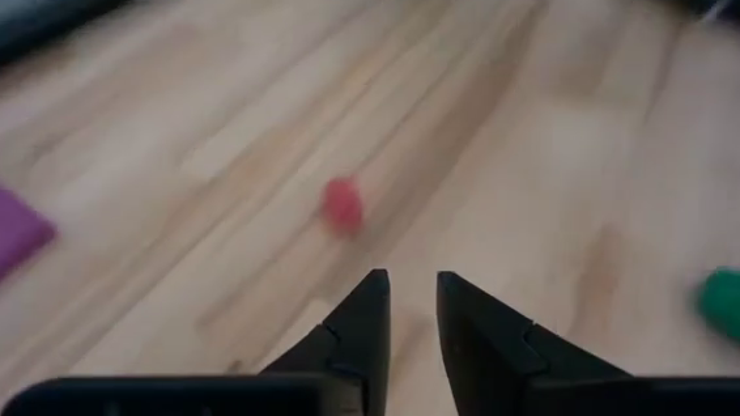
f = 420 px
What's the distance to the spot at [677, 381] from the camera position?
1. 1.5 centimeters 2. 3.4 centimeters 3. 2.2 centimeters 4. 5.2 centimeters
2.

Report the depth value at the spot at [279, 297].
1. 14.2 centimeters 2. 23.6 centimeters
2.

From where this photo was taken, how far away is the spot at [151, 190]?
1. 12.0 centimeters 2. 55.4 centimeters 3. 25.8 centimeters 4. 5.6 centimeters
3.

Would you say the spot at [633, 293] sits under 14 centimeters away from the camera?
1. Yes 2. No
2.

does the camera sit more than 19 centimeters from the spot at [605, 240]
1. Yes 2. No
1.

